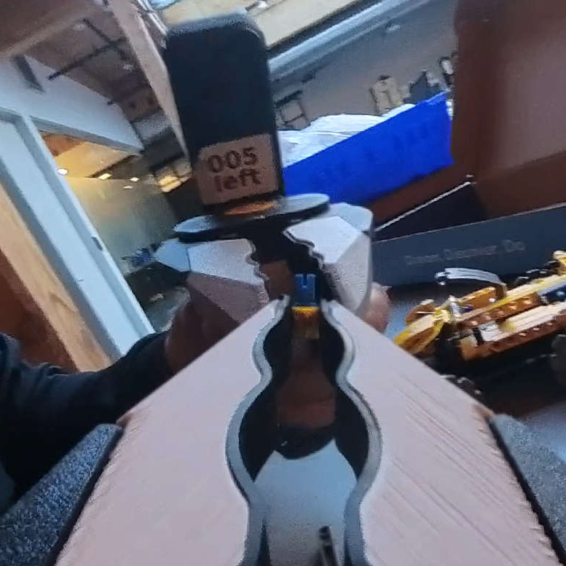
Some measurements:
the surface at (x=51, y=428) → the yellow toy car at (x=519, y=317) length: 0.328 m
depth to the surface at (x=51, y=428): 0.419 m
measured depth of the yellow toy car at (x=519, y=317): 0.350 m
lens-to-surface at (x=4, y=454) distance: 0.422 m
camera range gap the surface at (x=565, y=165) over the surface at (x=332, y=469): 0.338 m
